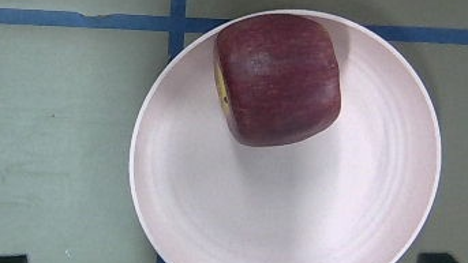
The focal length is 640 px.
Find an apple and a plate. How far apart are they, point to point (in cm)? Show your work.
Apple: pixel (277, 67), depth ~ 33.9 cm
Plate: pixel (274, 228), depth ~ 43.9 cm
Offset across the image ~ 10.4 cm
Depth offset = 43.9 - 33.9 = 10.0 cm
Distance = sqrt(offset across the image**2 + depth offset**2) = sqrt(10.4**2 + 10.0**2) = 14.4 cm
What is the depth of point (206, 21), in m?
0.412
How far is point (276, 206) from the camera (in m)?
0.436
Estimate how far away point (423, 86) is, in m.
0.423
